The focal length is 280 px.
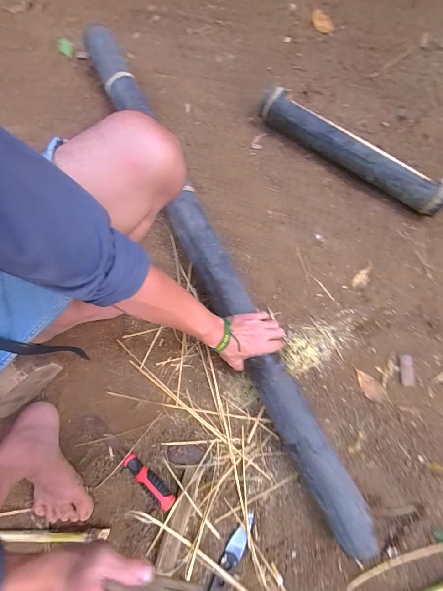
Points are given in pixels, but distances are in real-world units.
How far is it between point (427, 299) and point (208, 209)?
57.1 centimetres

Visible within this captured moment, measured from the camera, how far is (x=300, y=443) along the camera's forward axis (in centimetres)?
51.0

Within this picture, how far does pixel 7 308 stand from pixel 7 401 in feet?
0.75

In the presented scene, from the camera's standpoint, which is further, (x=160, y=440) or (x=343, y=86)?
(x=343, y=86)

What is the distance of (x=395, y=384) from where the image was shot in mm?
608

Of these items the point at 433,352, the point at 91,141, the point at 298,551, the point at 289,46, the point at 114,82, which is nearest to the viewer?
the point at 91,141

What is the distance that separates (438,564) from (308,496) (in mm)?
271

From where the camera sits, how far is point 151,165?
33.1 centimetres

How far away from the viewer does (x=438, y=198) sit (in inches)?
24.06

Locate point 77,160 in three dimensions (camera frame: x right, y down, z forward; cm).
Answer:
(-16.5, -15.5, 32.3)

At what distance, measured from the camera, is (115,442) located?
57.9cm

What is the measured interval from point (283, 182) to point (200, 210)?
0.789ft

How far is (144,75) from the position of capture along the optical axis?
822 mm

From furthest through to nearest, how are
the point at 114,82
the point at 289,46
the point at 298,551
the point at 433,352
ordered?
the point at 289,46 → the point at 114,82 → the point at 433,352 → the point at 298,551

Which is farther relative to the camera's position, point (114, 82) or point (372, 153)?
point (114, 82)

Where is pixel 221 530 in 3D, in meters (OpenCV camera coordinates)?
(0.001, 0.445, 0.531)

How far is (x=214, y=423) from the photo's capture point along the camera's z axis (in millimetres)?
581

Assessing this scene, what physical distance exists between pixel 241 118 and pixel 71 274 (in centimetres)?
68.6

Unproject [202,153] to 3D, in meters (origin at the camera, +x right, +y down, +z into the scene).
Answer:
(-0.049, -0.377, 0.738)

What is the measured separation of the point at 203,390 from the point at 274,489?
23.6 centimetres

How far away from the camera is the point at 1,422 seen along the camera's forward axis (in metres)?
0.63

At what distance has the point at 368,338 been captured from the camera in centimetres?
62.9
